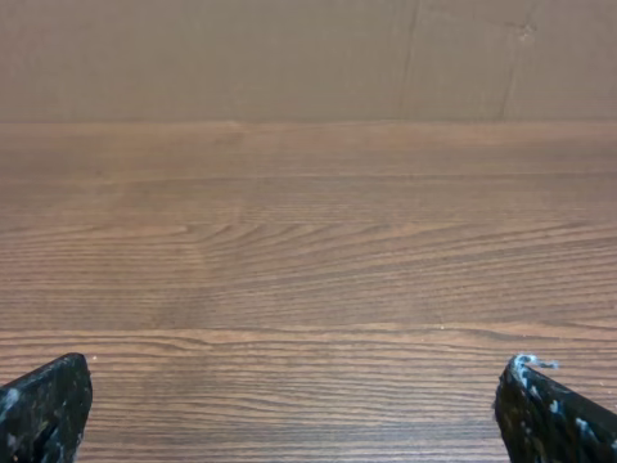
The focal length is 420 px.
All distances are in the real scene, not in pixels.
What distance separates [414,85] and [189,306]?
0.438 m

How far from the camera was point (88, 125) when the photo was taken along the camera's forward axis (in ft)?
1.859

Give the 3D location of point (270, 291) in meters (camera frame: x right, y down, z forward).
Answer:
(-0.029, 0.045, 0.315)

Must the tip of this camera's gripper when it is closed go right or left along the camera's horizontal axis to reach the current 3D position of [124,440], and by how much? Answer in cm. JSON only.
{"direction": "left", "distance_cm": 9.6}

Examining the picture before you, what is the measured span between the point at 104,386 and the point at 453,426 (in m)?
0.204

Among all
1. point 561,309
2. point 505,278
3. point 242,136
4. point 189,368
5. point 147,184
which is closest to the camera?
point 189,368

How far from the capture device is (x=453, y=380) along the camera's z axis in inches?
10.05

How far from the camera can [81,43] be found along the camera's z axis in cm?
52.3

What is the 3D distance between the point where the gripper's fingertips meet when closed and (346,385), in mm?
169

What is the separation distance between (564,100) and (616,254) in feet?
1.074

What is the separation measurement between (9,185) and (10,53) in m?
0.213

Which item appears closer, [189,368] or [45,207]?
[189,368]

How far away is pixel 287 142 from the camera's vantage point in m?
0.529

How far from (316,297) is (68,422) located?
232 mm

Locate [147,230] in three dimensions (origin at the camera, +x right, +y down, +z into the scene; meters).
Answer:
(-0.146, -0.001, 0.374)

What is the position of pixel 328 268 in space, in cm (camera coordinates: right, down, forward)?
(1.6, 2.9, 33.7)

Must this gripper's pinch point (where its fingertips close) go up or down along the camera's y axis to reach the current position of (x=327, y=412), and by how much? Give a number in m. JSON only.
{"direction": "down", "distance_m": 0.069}

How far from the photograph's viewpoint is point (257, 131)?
55.4 centimetres

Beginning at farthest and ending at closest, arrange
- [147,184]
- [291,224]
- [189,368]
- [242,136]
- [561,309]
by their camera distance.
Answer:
[242,136], [147,184], [291,224], [561,309], [189,368]

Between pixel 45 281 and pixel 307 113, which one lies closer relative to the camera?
pixel 45 281

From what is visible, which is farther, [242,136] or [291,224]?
[242,136]

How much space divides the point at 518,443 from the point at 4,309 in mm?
335

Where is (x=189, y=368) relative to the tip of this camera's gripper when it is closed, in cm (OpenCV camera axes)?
(-7.1, 5.1, 16.3)

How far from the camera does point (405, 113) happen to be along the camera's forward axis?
59.3 cm

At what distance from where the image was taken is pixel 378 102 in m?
0.583

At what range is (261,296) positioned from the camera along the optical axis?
1.017 ft

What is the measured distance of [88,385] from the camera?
0.094m
